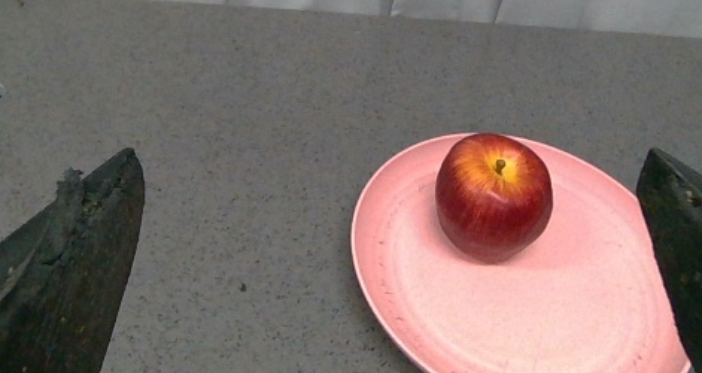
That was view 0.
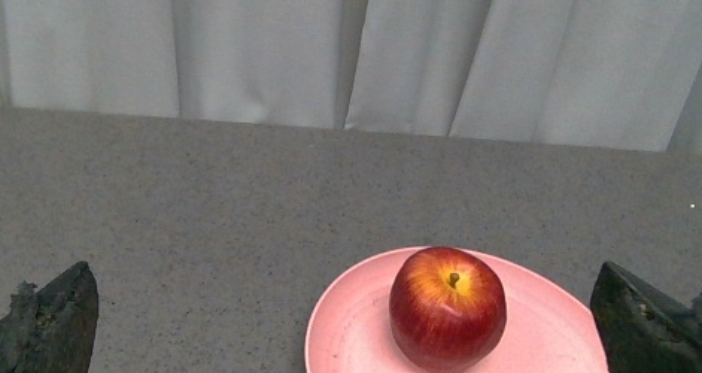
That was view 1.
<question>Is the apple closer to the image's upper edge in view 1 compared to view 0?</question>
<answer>no</answer>
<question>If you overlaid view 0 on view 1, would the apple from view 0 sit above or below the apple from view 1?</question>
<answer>above</answer>
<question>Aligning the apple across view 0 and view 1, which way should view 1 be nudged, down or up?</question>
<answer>up</answer>
